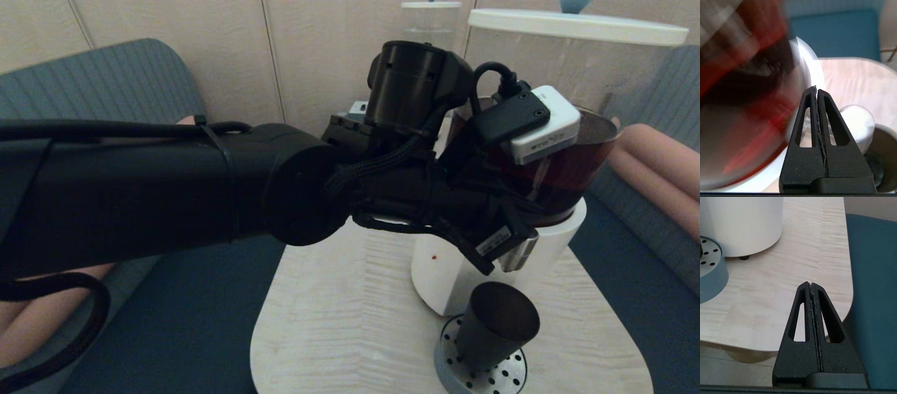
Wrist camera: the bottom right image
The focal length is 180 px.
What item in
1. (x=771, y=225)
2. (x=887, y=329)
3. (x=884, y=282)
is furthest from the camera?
(x=884, y=282)

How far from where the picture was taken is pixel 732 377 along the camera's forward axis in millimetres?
890

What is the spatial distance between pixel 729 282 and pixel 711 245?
0.217 ft

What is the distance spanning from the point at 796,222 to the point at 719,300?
302mm

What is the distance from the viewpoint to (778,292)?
306 millimetres

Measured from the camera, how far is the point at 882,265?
33.42 inches

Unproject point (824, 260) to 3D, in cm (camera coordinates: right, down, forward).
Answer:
(5.5, -7.6, 38.2)

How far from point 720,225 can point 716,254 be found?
0.049 metres

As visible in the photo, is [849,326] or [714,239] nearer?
[714,239]

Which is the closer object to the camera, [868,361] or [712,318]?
[712,318]

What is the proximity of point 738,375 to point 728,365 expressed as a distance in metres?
0.079

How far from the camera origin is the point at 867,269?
2.683ft

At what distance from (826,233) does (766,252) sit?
6.91 inches

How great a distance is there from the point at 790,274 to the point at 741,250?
0.099 meters

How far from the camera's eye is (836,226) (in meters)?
0.479

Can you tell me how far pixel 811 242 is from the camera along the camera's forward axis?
1.370 ft

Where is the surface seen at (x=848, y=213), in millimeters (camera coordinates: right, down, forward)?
(341, -567, 1221)

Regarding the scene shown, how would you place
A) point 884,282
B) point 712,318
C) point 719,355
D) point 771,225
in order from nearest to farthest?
point 712,318, point 771,225, point 884,282, point 719,355

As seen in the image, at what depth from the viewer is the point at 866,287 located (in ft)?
2.443

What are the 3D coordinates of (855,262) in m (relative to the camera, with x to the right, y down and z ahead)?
(0.270, -0.158, 0.845)

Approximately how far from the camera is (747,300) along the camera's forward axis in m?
0.286

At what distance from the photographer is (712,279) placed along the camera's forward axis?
0.261m
